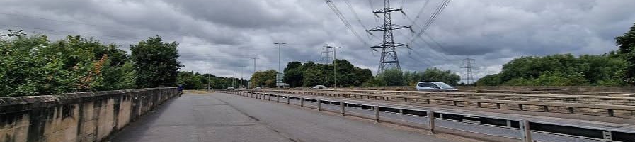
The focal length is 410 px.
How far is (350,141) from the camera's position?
9.09m

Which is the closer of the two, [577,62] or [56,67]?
[56,67]

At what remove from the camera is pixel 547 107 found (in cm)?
1823

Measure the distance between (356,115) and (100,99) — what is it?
8746mm

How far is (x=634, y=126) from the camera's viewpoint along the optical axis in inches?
481

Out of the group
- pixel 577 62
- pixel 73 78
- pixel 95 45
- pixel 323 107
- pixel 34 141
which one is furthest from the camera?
pixel 577 62

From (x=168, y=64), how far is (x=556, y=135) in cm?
4316

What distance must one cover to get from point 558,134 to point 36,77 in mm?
10365

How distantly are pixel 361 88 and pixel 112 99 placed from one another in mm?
47306

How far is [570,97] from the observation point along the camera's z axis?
59.2 feet

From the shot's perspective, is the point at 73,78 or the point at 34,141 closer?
the point at 34,141

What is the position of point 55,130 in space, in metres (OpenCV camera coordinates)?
(-4.02, 0.91, 6.40)

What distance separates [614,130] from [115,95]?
1093cm

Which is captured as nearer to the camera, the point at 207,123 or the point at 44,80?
the point at 44,80

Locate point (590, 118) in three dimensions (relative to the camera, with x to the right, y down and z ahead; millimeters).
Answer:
(9879, 1726, 14724)

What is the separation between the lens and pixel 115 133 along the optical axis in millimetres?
11041

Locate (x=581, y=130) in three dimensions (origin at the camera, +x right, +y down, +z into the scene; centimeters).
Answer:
(414, 94, 638)

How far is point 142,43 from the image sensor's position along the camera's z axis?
144 feet

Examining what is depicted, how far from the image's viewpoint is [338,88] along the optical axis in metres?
62.9

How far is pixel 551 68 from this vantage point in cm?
6593

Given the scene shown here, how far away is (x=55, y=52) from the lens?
1746 cm

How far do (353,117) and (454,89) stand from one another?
17667 millimetres

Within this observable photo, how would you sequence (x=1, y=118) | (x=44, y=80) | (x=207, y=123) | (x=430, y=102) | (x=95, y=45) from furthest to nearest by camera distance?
(x=95, y=45) → (x=430, y=102) → (x=207, y=123) → (x=44, y=80) → (x=1, y=118)
